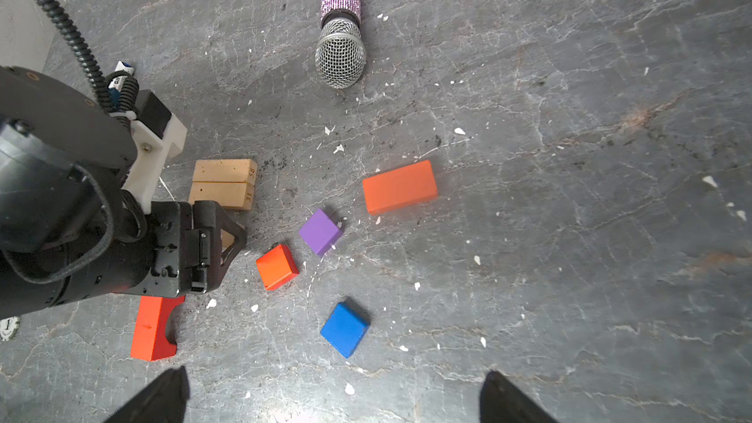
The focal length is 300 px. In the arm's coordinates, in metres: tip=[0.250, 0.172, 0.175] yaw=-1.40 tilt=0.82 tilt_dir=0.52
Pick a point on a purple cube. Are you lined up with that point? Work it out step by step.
Purple cube: at (320, 233)
Going straight down, the gripper lands at: (400, 335)
Error right in the image ≈ -0.064 m
Error up in the image ≈ 0.082 m
Image right, in the arm's axes = (cos(yaw), sin(yaw)) = (cos(-1.40), sin(-1.40)) = (0.170, -0.985)
Image up, in the arm's axes = (-sin(yaw), cos(yaw)) = (0.985, 0.170)
Move = error right · image right + error up · image up = -0.064 · (0.170, -0.985) + 0.082 · (0.985, 0.170) = (0.070, 0.077) m
Goal = tip + move = (0.250, 0.172) + (0.070, 0.077) = (0.320, 0.249) m
Distance to move = √(0.070² + 0.077²) = 0.104 m
Lined up (within 0.02 m)? 0.104 ≥ 0.02, so no
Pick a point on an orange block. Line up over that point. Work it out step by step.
Orange block: at (406, 186)
Going straight down, the gripper lands at: (400, 335)
Error right in the image ≈ 0.014 m
Error up in the image ≈ 0.113 m
Image right, in the arm's axes = (cos(yaw), sin(yaw)) = (cos(-1.40), sin(-1.40)) = (0.170, -0.985)
Image up, in the arm's axes = (-sin(yaw), cos(yaw)) = (0.985, 0.170)
Move = error right · image right + error up · image up = 0.014 · (0.170, -0.985) + 0.113 · (0.985, 0.170) = (0.114, 0.005) m
Goal = tip + move = (0.250, 0.172) + (0.114, 0.005) = (0.364, 0.177) m
Distance to move = √(0.114² + 0.005²) = 0.114 m
Lined up before the move (within 0.02 m)? 0.114 ≥ 0.02, so no
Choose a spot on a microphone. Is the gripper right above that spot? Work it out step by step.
Microphone: at (340, 50)
Going straight down, the gripper lands at: (400, 335)
Error right in the image ≈ -0.031 m
Error up in the image ≈ 0.232 m
Image right, in the arm's axes = (cos(yaw), sin(yaw)) = (cos(-1.40), sin(-1.40)) = (0.170, -0.985)
Image up, in the arm's axes = (-sin(yaw), cos(yaw)) = (0.985, 0.170)
Move = error right · image right + error up · image up = -0.031 · (0.170, -0.985) + 0.232 · (0.985, 0.170) = (0.223, 0.070) m
Goal = tip + move = (0.250, 0.172) + (0.223, 0.070) = (0.473, 0.242) m
Distance to move = √(0.223² + 0.070²) = 0.234 m
Lined up (within 0.02 m)? 0.234 ≥ 0.02, so no
